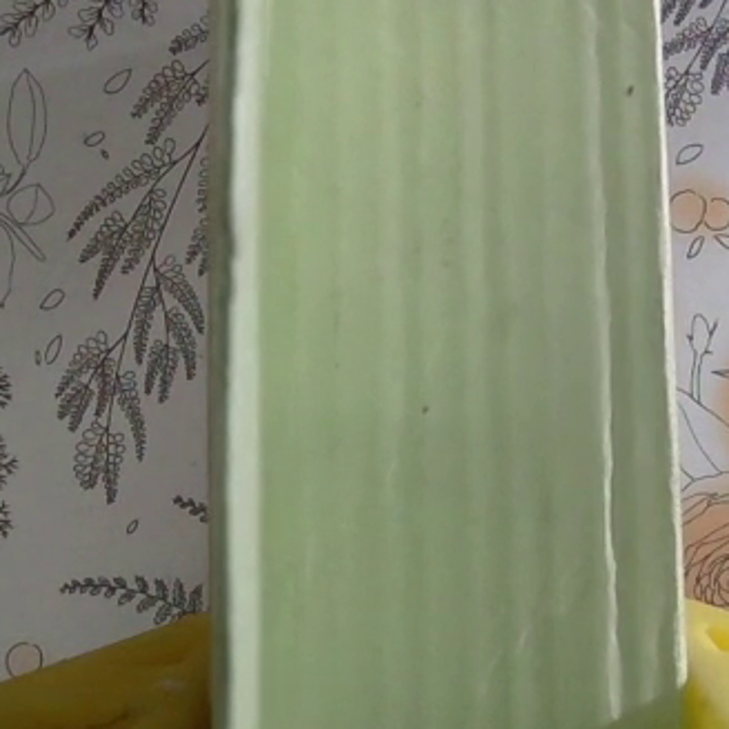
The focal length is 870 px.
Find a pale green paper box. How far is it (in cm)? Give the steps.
Location: (450, 601)
Edges: (215, 330), (664, 325)
Span in pixels = √((664 − 215)² + (330 − 325)²) = 449 px
True span ≈ 3.7 cm
Depth = focal length × true span ÷ span in pixels = 870 × 3.7 ÷ 449 = 7.2 cm
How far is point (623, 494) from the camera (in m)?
0.071
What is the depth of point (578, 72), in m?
0.076
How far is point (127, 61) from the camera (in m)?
0.183
